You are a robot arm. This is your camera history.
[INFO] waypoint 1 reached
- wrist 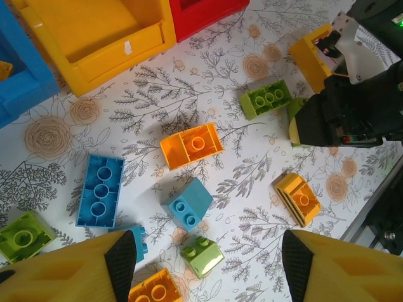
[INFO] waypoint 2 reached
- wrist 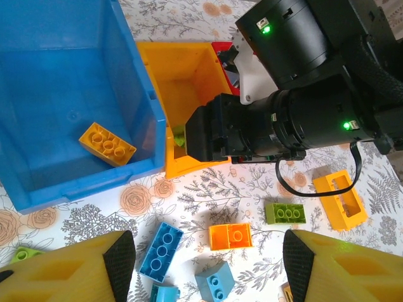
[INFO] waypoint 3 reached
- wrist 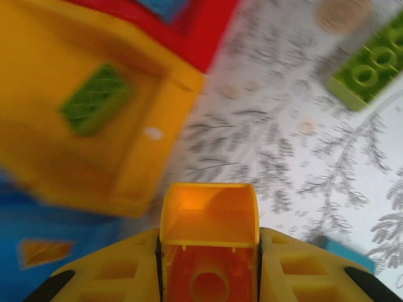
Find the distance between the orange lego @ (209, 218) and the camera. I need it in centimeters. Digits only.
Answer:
9.1
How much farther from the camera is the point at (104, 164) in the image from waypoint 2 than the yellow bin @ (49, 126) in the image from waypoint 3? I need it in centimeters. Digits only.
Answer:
7.9
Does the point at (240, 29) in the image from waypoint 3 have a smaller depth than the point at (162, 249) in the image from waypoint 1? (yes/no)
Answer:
Yes.
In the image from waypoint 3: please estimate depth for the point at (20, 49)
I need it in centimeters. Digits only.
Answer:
21.8
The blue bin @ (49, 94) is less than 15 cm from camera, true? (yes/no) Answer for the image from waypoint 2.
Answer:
No.
